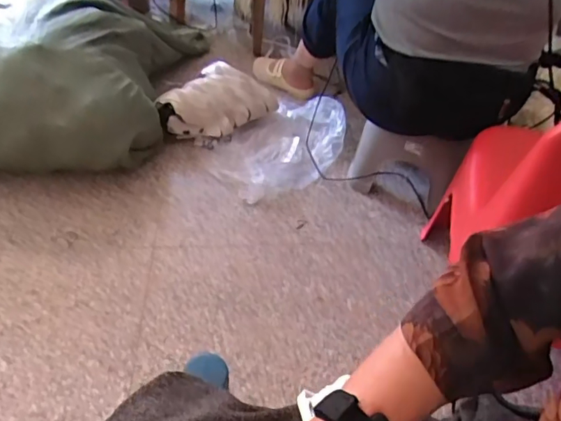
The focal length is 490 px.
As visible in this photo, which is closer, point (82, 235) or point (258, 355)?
point (258, 355)

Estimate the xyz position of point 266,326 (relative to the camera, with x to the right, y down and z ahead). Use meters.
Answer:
(-0.028, 0.233, 0.983)

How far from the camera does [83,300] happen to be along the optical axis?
100.1 centimetres

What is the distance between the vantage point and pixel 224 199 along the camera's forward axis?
48.15 inches

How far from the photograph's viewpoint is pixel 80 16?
3.689 ft

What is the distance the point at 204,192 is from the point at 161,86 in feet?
1.613

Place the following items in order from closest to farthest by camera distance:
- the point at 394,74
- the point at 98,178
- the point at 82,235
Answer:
the point at 394,74
the point at 82,235
the point at 98,178

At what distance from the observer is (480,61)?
0.953m

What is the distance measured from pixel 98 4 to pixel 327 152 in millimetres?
718

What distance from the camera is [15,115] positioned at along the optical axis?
1.031 m

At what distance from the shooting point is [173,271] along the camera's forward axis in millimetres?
1065

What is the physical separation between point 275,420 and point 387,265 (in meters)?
0.743

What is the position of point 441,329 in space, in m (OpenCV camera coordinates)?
(0.111, 0.082, 0.342)

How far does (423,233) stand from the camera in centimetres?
114.8

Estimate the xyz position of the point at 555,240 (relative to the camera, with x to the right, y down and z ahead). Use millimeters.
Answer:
(167, 18, 302)

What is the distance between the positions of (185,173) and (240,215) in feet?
0.701

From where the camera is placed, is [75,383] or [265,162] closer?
[75,383]

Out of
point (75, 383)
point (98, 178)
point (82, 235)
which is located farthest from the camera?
point (98, 178)

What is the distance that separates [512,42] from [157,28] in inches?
41.19

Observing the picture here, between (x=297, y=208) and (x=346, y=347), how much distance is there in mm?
388

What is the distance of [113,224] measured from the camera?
3.764 ft

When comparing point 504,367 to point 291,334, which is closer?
point 504,367

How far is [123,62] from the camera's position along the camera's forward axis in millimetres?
1272
